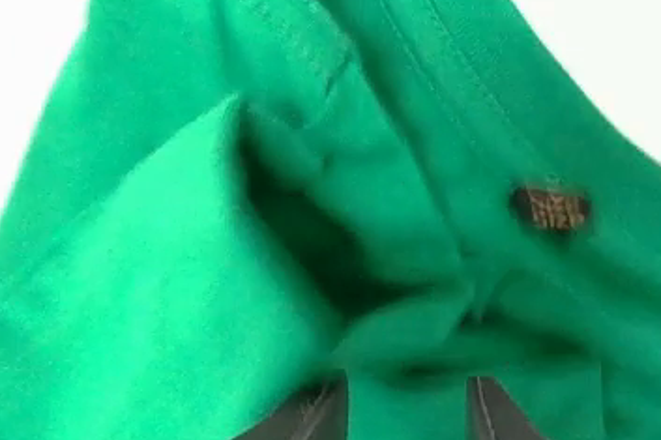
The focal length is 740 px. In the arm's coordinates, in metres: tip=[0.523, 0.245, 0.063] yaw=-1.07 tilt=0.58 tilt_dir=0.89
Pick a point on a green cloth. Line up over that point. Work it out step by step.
Green cloth: pixel (352, 34)
Where the gripper would land: (432, 349)
Error right in the picture: about -0.018 m
Error up in the picture: about 0.068 m
Picture right, in the arm's axes = (cos(yaw), sin(yaw)) = (cos(-1.07), sin(-1.07)) = (0.480, -0.877)
Picture up, in the arm's axes = (-sin(yaw), cos(yaw)) = (0.877, 0.480)
Move = error right * picture right + error up * picture up = -0.018 * (0.480, -0.877) + 0.068 * (0.877, 0.480) = (0.051, 0.048) m
Goal = tip + move = (0.523, 0.245) + (0.051, 0.048) = (0.574, 0.293) m
Distance to move = sqrt(0.051^2 + 0.048^2) = 0.070 m
Lined up to begin with (within 0.02 m)? 0.070 >= 0.02, so no
